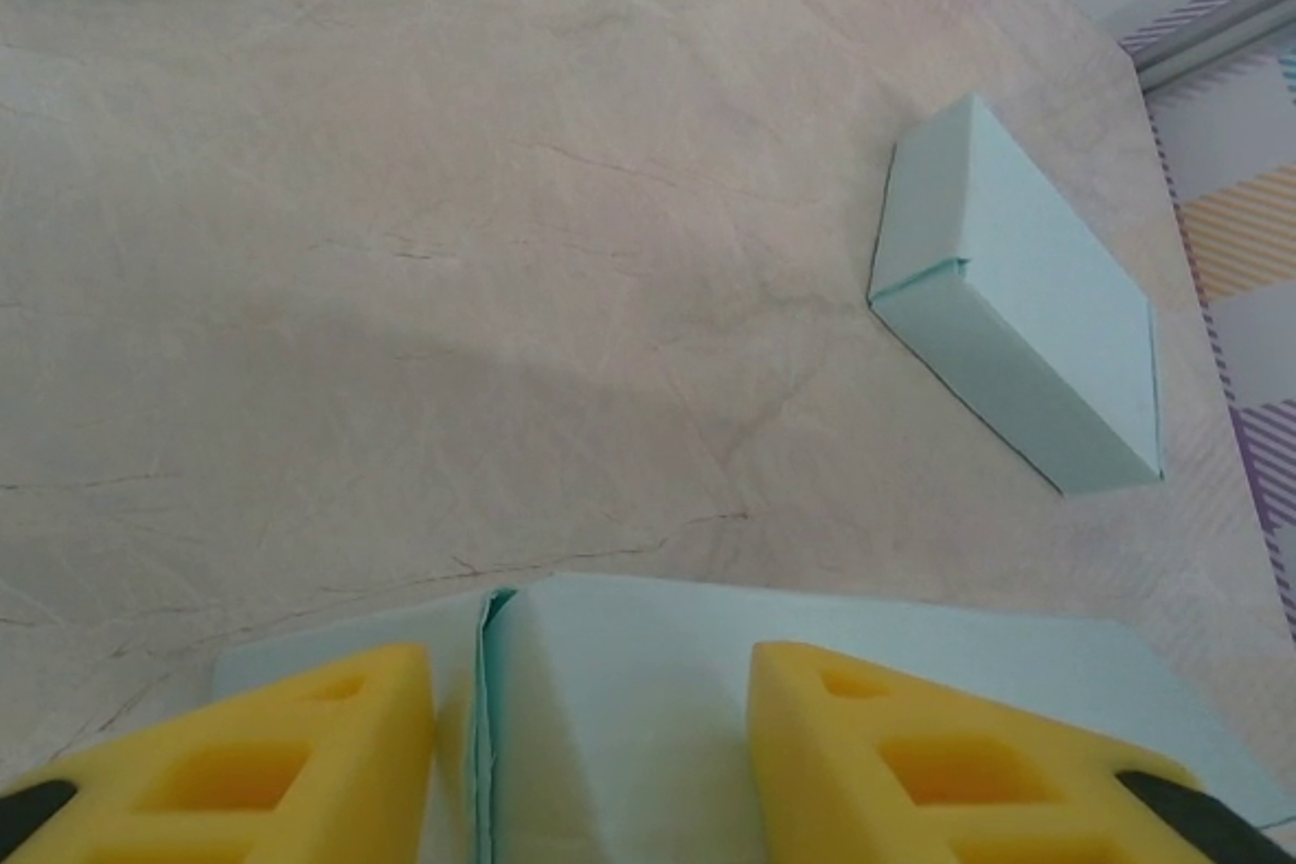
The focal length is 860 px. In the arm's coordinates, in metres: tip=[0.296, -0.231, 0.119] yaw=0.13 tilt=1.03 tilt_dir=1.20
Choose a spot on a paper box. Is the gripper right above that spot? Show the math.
Paper box: pixel (996, 283)
Spot straight below the gripper: (589, 690)
Error right in the image ≈ 0.238 m
Error up in the image ≈ 0.148 m
Image right, in the arm's axes = (cos(yaw), sin(yaw)) = (cos(0.13), sin(0.13)) = (0.992, 0.130)
Image up, in the arm's axes = (-sin(yaw), cos(yaw)) = (-0.130, 0.992)
Move = error right × image right + error up × image up = 0.238 × (0.992, 0.130) + 0.148 × (-0.130, 0.992) = (0.217, 0.178) m
Goal = tip + move = (0.296, -0.231) + (0.217, 0.178) = (0.513, -0.053) m
Distance to move = √(0.217² + 0.178²) = 0.281 m
Lined up (within 0.02 m)? 0.281 ≥ 0.02, so no
